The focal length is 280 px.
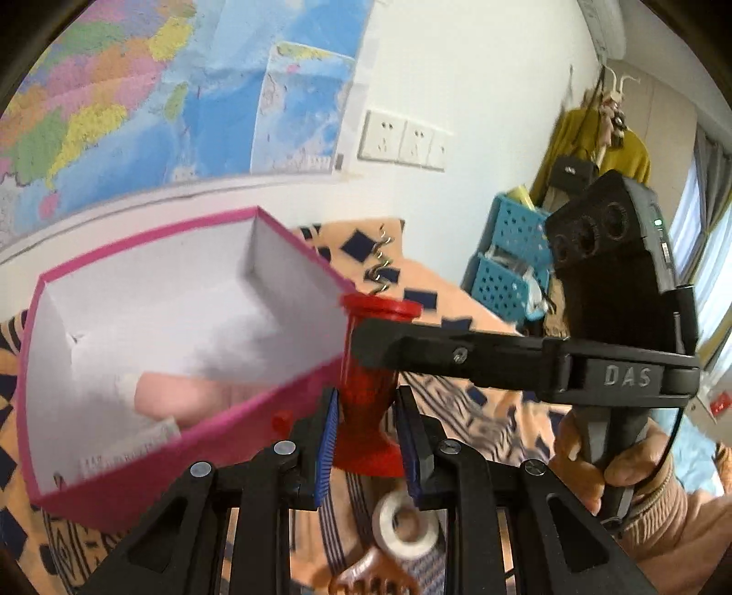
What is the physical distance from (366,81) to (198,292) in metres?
0.39

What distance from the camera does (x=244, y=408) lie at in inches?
5.27

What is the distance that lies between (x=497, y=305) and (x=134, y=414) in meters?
0.98

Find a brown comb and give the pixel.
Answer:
[373, 579]

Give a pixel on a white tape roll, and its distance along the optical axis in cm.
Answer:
(405, 527), 18.6 cm

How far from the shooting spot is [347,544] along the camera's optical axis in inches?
6.59

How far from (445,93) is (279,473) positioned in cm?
61.5

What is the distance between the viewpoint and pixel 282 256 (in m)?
0.30

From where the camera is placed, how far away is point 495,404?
12.00 inches

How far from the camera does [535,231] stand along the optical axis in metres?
0.71

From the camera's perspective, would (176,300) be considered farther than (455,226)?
No

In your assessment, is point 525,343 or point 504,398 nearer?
point 525,343

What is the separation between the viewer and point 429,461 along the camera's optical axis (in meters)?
0.07

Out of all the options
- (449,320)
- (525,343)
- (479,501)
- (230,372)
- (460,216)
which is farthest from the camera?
(460,216)

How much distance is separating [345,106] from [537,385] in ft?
1.39

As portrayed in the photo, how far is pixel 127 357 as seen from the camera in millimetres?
224

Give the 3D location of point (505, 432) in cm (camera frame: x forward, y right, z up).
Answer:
(26.6, 15.2, -12.1)

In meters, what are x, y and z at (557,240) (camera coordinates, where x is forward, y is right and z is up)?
(0.142, 0.118, 0.051)

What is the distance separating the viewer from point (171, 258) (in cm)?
26.4

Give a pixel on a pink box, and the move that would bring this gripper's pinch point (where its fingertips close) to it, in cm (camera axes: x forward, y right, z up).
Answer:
(151, 348), offset (11.4, -23.9, 0.6)

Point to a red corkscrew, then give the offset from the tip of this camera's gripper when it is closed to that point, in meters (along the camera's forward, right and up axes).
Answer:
(368, 389), offset (-0.014, 0.001, 0.006)
